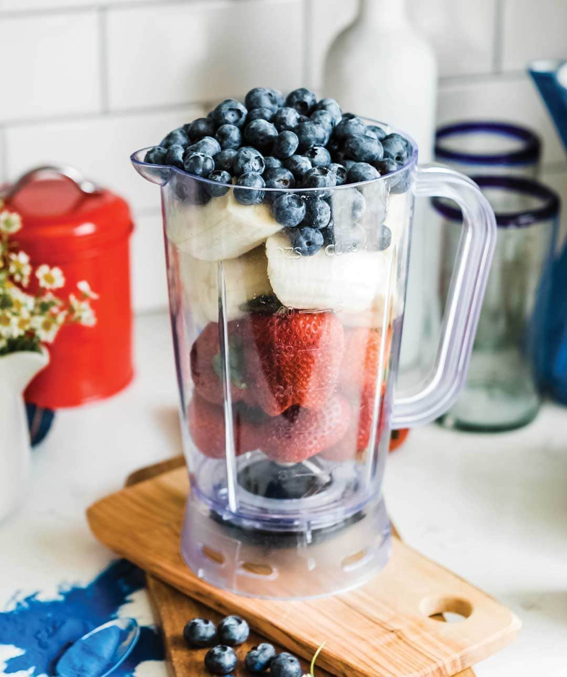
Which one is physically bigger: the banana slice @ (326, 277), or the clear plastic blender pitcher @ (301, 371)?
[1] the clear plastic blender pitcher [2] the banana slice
1

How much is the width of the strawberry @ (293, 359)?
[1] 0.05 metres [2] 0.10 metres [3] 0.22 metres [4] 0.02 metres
1

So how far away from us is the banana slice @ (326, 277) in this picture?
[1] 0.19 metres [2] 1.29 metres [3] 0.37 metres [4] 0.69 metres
4

